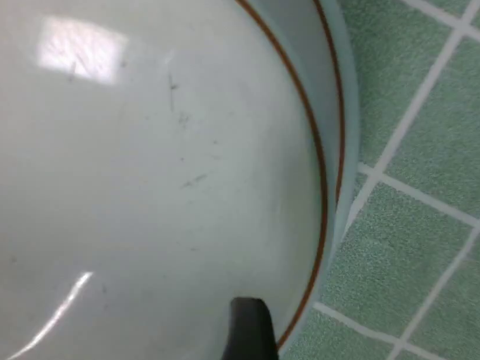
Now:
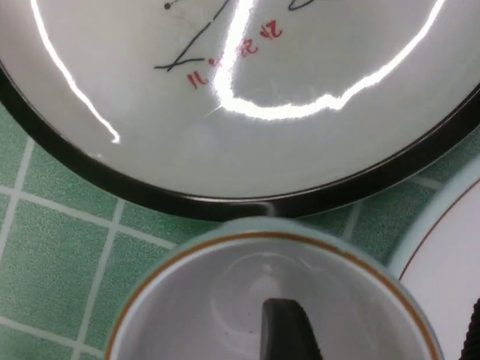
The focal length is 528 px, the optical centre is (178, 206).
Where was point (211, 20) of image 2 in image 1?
out of view
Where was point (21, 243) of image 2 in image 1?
out of view
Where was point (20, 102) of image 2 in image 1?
out of view
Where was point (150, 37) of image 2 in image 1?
out of view
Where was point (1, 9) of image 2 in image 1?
out of view
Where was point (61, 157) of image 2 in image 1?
out of view
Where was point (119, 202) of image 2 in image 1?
out of view
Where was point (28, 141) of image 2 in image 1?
out of view
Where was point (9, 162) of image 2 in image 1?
out of view
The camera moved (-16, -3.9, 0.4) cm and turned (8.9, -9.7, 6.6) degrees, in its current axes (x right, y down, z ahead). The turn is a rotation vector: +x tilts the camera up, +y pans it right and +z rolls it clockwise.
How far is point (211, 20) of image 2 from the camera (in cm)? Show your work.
Match in image 1: out of view, so can't triangulate
Depth ≈ 17.2 cm
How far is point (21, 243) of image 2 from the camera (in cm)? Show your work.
Match in image 1: out of view, so can't triangulate
Depth ≈ 19.3 cm
